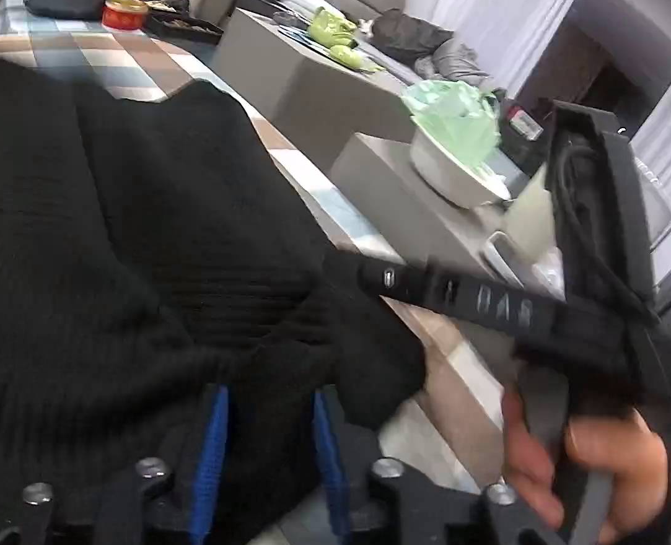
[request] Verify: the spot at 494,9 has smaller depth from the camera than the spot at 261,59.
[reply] No.
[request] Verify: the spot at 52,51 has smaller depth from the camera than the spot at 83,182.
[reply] No.
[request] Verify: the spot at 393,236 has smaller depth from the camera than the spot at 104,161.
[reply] No.
